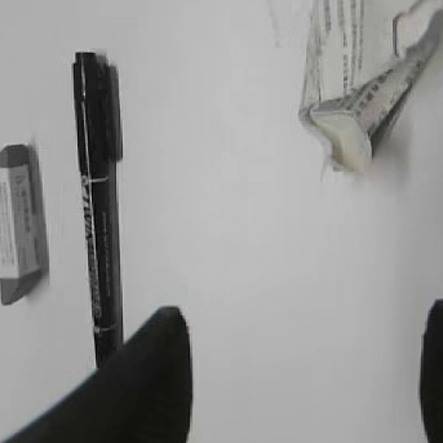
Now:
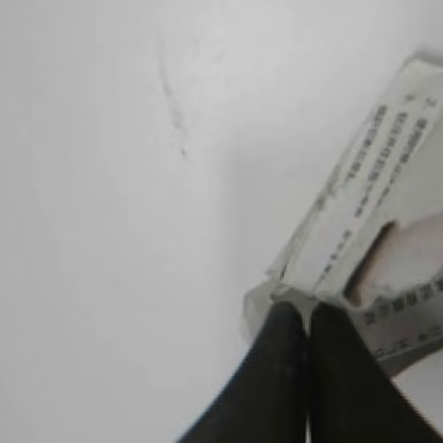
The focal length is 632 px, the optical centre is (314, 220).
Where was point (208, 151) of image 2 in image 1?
[290, 41]
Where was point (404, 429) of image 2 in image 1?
on the gripper
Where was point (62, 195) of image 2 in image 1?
[200, 74]
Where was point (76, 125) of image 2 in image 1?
[214, 30]
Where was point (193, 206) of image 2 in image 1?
[279, 76]
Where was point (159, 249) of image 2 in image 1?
[256, 107]
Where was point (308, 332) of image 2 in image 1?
on the gripper
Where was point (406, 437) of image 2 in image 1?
on the gripper
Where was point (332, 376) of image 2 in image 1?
on the gripper
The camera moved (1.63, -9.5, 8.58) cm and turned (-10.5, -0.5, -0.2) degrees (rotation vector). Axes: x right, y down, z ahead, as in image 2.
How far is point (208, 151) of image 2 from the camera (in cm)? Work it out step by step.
Match in image 1: (290, 41)
Lens distortion: small
With the camera's turn undone = (290, 41) rotated by (10.5, 0.5, 0.2) degrees = (295, -93)
Parallax in y = -93 − 151 = -244 px
Pixels from centre = -93 − 220 = -313 px
Depth = (focal length × move down − pixels from centre × move ahead) / parallax = (632 × (-9.5) − (-313) × 8.58) / (-244) = (-6004 − (-2685.54)) / (-244) = -3318.46 / (-244) = 13.6 cm
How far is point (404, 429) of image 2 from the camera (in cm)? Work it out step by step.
Match in image 1: it moves with the camera, so can't triangulate
Depth by eye ≈ 7.8 cm
